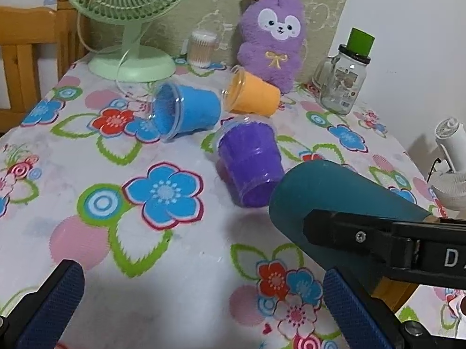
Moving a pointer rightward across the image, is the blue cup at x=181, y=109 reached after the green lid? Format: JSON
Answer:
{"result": "no"}
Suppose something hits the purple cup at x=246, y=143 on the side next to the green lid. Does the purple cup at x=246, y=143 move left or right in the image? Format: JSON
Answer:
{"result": "left"}
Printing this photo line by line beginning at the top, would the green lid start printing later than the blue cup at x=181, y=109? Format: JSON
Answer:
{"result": "no"}
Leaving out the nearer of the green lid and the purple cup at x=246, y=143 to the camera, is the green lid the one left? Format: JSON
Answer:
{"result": "yes"}
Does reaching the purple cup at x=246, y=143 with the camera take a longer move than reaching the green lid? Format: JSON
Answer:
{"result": "no"}
